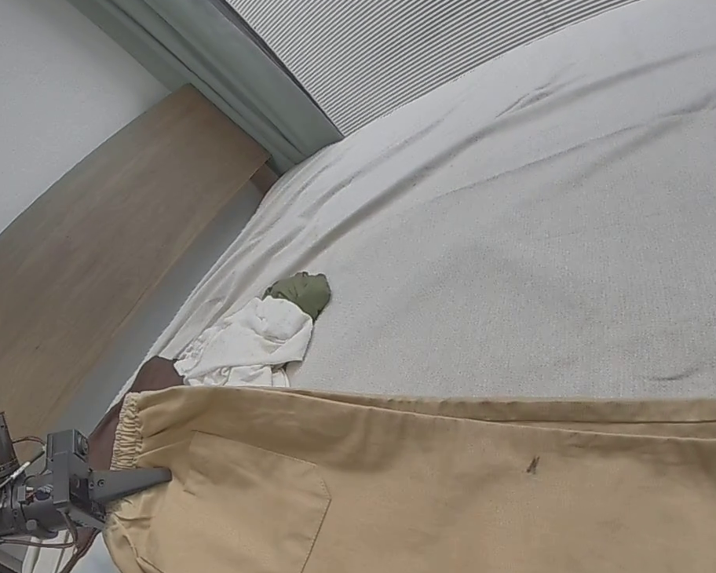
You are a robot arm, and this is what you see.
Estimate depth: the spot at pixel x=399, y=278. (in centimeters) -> 46.0 cm
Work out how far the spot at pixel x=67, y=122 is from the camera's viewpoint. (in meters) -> 1.024 m
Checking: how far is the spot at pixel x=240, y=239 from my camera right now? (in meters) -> 1.120 m
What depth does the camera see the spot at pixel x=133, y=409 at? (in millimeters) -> 316 mm
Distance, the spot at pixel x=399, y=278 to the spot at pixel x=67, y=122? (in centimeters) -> 116.8 cm
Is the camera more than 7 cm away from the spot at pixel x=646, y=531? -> yes
